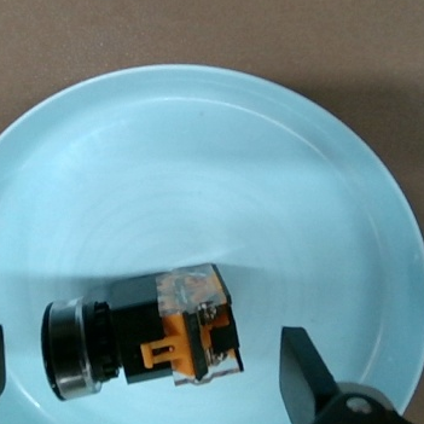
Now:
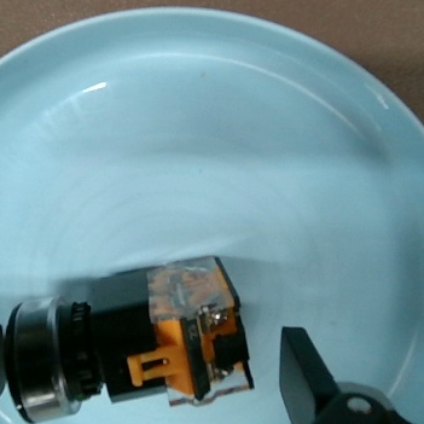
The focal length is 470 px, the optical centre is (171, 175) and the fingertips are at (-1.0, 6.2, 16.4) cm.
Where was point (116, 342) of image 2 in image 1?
[132, 332]
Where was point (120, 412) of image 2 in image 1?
[134, 391]
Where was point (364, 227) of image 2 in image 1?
[334, 239]
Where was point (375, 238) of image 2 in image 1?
[343, 248]
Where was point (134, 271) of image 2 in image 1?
[145, 275]
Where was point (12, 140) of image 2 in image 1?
[44, 167]
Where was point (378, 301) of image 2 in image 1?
[349, 298]
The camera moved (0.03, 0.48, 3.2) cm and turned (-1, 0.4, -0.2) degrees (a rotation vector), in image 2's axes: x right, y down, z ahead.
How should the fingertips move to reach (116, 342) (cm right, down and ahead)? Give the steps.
Match in image 1: (132, 332)
Lens distortion: small
Corrected for the turn = (132, 332) rotated by (1, -0.4, 0.2) degrees = (128, 323)
Shift in y = 323 − 342 = -19 px
Pixels from centre = 323 − 175 = 148 px
Depth = (focal length × move down − pixels from centre × move ahead) / shift = (470 × 0.48 − 148 × 3.2) / (-19) = (225.6 − 473.6) / (-19) = -248 / (-19) = 13.1 cm
Right of the camera = (x − centre x) × depth / focal length = (116 − 171) × 13.1 / 470 = -1.5 cm
Down from the camera = (y − centre y) × depth / focal length = (342 − 175) × 13.1 / 470 = 4.7 cm
From the fingertips = (right, down, depth) − fingertips = (-1.5, 4.7, 13.1) − (-1.0, 6.2, 16.4) = (-0.5, -1.5, -3.3) cm
If I closed now, would that point be between the fingertips? no
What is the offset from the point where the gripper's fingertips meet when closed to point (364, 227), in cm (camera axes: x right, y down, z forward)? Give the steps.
Match in image 1: (334, 239)
Lens distortion: small
Corrected for the turn = (334, 239) rotated by (1, -0.4, 0.2) degrees = (330, 231)
Shift in x = 330 − 364 = -34 px
Pixels from centre = 330 − 171 = 159 px
Depth = (focal length × move right − pixels from centre × move ahead) / shift = (470 × 0.03 − 159 × 3.2) / (-34) = (14.1 − 508.8) / (-34) = -494.7 / (-34) = 14.5 cm
Right of the camera = (x − centre x) × depth / focal length = (364 − 171) × 14.5 / 470 = 6.0 cm
Down from the camera = (y − centre y) × depth / focal length = (227 − 175) × 14.5 / 470 = 1.6 cm
From the fingertips = (right, down, depth) − fingertips = (6.0, 1.6, 14.5) − (-1.0, 6.2, 16.4) = (7.0, -4.6, -1.9) cm
If I closed now, would that point be between the fingertips? no
